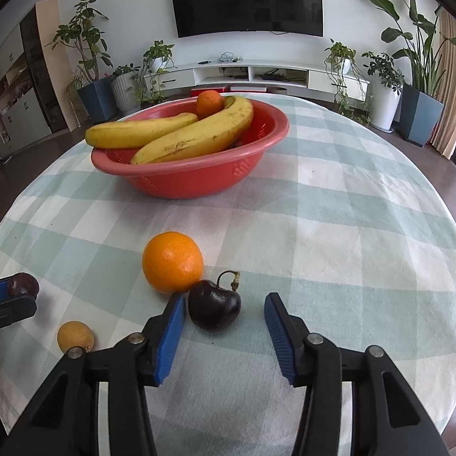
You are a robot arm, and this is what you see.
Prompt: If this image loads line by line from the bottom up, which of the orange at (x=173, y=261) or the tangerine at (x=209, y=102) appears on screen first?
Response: the orange

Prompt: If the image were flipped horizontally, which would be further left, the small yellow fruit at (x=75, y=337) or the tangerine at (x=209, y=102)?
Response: the tangerine

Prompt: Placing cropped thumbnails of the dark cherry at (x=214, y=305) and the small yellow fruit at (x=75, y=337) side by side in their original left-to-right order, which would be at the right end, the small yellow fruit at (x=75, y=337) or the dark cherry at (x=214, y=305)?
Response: the dark cherry

